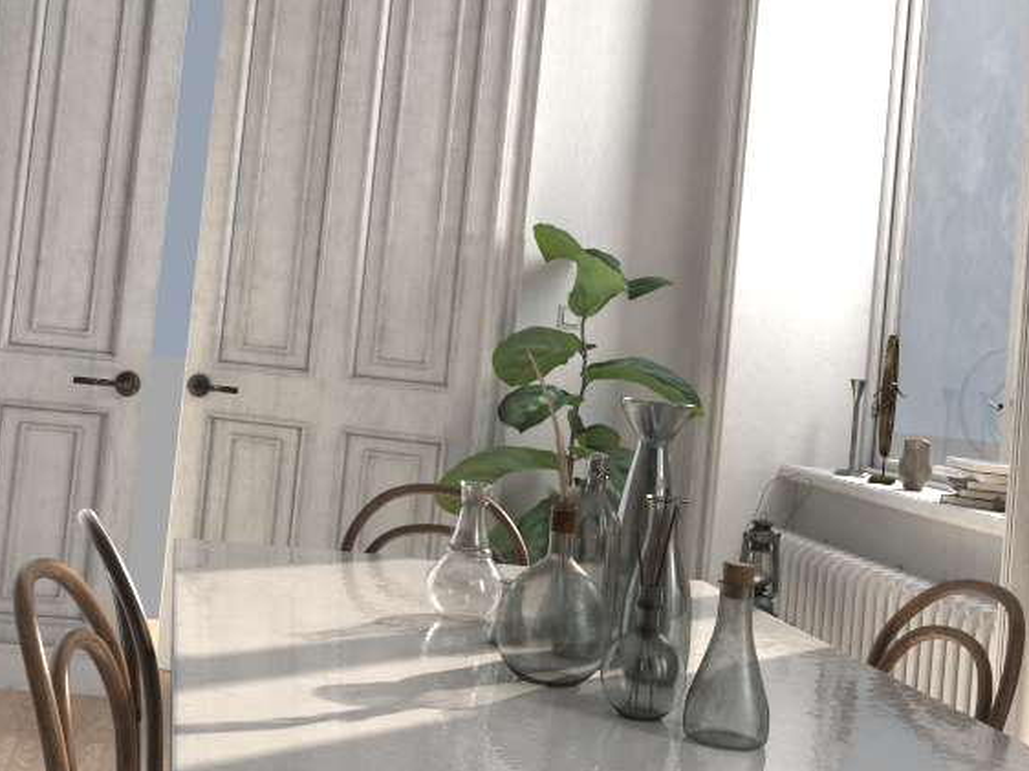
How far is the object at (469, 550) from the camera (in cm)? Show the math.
Edges: (489, 485), (440, 614)
Physical span: about 22.3 cm
Apparent span = sqrt((489 - 440)^2 + (614 - 485)^2) = 138 px
Focal length: about 1620 px
Depth = focal length * physical span / apparent span = 1620 * 22.3 / 138 = 261.8 cm
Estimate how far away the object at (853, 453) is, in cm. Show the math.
Edges: (861, 378), (846, 475)
Physical span: about 29.5 cm
Apparent span = sqrt((861 - 846)^2 + (475 - 378)^2) = 98 px
Depth = focal length * physical span / apparent span = 1620 * 29.5 / 98 = 487.7 cm
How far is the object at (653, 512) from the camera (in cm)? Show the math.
Edges: (684, 403), (684, 662)
Physical span: about 39.9 cm
Apparent span = 662 - 403 = 259 px
Depth = focal length * physical span / apparent span = 1620 * 39.9 / 259 = 249.6 cm
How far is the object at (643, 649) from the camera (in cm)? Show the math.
Edges: (678, 501), (631, 718)
Physical span: about 27.9 cm
Apparent span = sqrt((678 - 631)^2 + (718 - 501)^2) = 222 px
Depth = focal length * physical span / apparent span = 1620 * 27.9 / 222 = 203.6 cm
